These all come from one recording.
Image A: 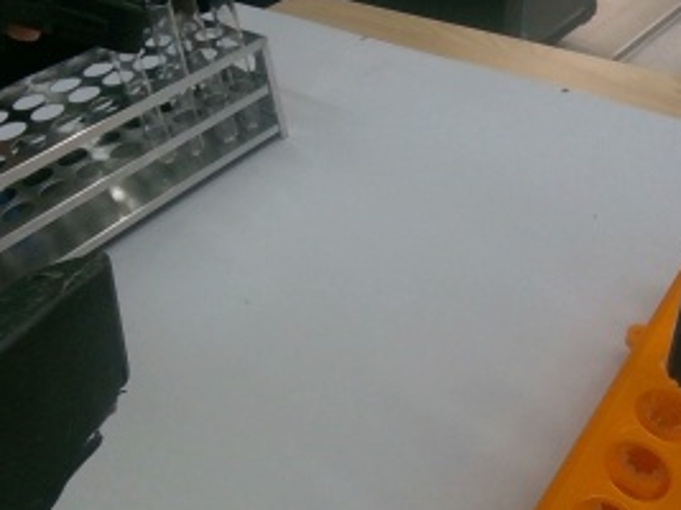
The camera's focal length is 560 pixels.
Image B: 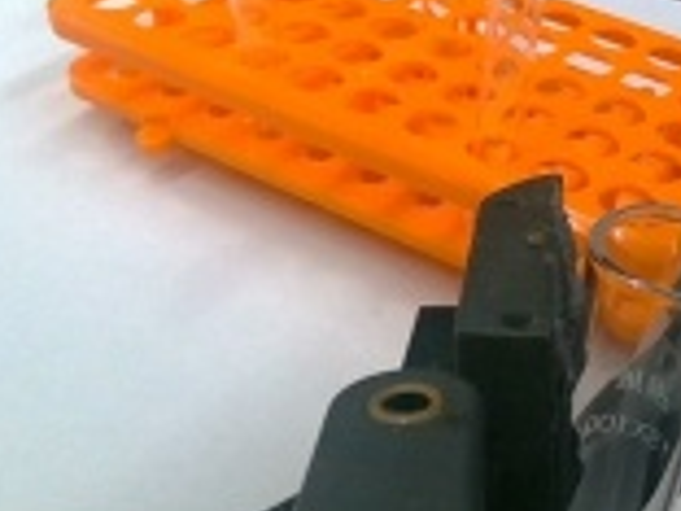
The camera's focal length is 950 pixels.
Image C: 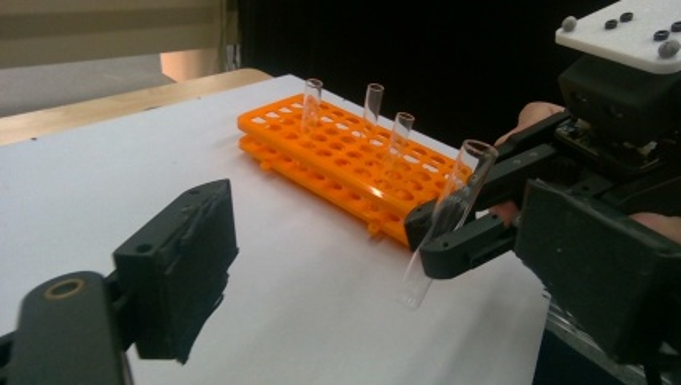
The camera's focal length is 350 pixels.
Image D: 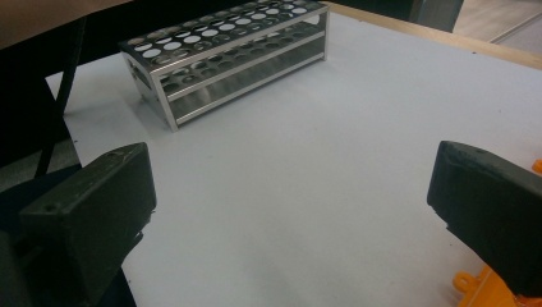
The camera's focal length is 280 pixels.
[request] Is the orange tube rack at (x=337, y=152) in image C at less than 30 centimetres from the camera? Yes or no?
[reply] No.
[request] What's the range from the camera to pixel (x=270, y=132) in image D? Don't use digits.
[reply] Twenty-nine centimetres.
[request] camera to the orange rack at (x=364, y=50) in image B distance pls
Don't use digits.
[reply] Thirty-four centimetres.
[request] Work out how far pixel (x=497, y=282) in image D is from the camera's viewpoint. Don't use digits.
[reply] Thirteen centimetres.
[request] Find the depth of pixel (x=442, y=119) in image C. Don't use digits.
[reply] One hundred ten centimetres.
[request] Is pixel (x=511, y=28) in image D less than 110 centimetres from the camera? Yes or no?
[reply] No.
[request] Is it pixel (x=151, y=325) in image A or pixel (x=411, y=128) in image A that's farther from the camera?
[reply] Pixel (x=411, y=128) in image A.
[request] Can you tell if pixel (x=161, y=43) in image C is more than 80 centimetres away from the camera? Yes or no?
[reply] Yes.
